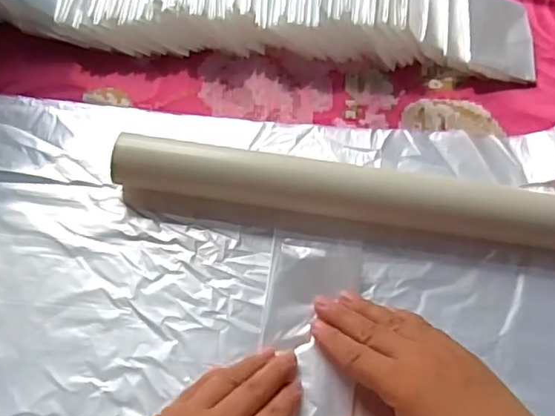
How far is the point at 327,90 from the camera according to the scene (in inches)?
18.58

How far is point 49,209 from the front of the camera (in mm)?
418

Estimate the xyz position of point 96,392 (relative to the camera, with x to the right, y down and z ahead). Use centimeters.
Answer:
(-11.7, 11.7, 37.1)

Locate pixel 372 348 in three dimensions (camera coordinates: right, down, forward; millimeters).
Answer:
(55, 83, 356)

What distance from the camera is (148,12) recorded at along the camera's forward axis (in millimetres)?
448

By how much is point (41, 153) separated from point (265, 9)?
20.8 cm

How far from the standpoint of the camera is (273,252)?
16.22 inches

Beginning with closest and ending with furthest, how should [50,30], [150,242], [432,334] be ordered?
[432,334], [150,242], [50,30]

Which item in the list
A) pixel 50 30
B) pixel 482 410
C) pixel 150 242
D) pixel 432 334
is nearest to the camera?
pixel 482 410

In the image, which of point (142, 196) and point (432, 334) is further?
point (142, 196)

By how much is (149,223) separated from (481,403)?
0.241 metres

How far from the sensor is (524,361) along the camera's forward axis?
39.0 centimetres

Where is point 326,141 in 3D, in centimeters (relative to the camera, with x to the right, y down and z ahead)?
(3.6, -5.3, 45.0)

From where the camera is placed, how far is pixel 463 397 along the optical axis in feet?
1.065

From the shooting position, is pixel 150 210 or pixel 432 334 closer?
pixel 432 334

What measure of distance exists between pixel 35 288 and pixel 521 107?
396 millimetres

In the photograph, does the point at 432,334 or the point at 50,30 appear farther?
the point at 50,30

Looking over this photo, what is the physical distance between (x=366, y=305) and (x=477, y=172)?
0.142 metres

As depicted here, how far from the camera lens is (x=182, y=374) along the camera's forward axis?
0.377 m

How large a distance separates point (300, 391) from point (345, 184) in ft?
0.473

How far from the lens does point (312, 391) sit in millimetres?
380

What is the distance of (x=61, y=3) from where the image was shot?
0.451 meters

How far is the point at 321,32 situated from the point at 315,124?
0.072 meters
